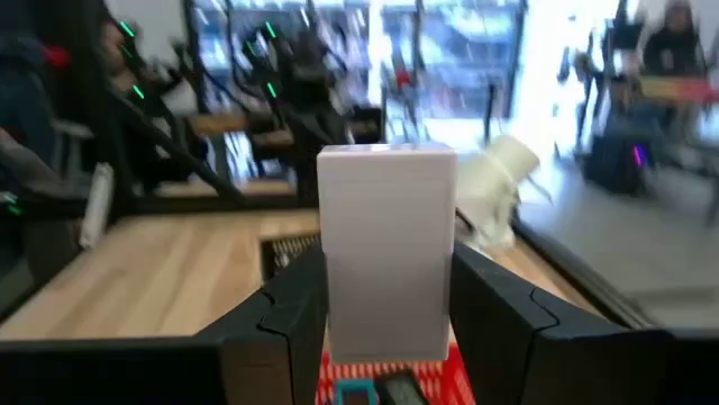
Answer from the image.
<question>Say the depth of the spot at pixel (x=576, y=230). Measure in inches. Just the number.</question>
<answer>97.8</answer>
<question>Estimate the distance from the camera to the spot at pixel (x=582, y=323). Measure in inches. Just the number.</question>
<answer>2.4</answer>
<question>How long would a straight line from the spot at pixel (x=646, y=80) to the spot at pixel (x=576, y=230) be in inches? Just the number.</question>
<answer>66.0</answer>
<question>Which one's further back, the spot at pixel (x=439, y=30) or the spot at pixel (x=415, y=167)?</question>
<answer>spot at pixel (x=439, y=30)</answer>
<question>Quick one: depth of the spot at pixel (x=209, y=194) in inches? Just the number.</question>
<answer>30.1</answer>
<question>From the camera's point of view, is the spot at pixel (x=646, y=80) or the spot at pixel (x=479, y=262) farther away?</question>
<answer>spot at pixel (x=646, y=80)</answer>
